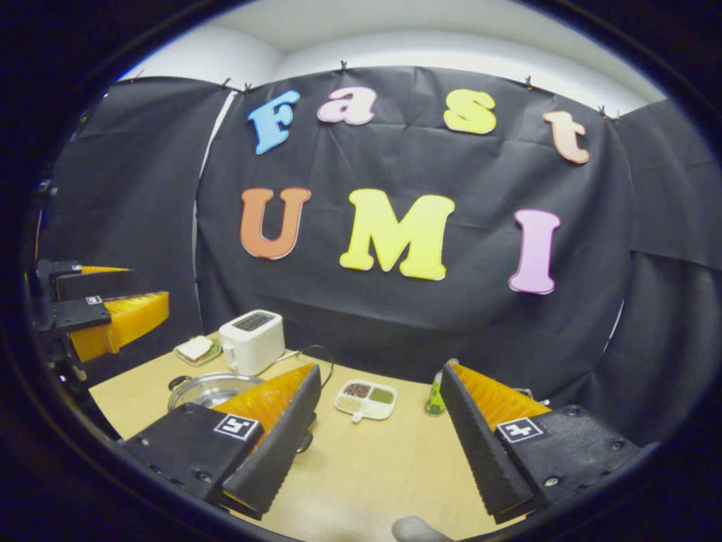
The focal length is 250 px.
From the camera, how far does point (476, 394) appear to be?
0.100m

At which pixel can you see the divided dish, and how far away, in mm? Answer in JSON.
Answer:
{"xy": [366, 398], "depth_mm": 583}

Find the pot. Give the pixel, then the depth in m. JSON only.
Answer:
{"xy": [209, 388], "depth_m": 0.421}

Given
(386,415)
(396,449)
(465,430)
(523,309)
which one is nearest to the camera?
(465,430)

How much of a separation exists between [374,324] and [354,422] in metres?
0.396

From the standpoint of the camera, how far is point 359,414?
517 mm

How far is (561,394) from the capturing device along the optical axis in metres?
0.614

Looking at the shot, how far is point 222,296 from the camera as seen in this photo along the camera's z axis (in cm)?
97.9

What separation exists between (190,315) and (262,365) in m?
0.565

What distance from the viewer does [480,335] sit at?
72.7cm

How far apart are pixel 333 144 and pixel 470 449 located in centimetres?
98.0

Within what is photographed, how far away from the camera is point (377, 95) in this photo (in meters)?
0.727

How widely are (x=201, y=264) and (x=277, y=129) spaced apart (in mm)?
771

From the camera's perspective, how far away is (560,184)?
1.869 feet

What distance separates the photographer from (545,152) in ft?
1.868

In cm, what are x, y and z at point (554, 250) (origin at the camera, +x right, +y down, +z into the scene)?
(62.9, -8.3, 60.5)

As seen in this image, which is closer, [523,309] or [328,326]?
[523,309]

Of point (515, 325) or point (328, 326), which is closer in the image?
point (515, 325)

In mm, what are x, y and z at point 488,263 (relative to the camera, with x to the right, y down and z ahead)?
(406, -28, 700)
